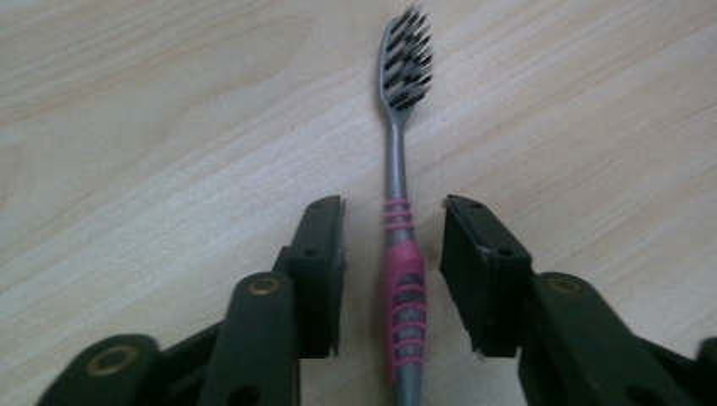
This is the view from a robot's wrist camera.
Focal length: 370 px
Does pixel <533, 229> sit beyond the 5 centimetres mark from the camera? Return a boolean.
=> true
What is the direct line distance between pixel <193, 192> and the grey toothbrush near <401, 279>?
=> I'd say 6.9 centimetres.
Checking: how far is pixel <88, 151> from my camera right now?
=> 11.2 centimetres or so.
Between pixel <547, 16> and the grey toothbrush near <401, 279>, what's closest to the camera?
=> The grey toothbrush near <401, 279> sits closer.
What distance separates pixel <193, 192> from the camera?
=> Roughly 11.3 centimetres from the viewpoint.
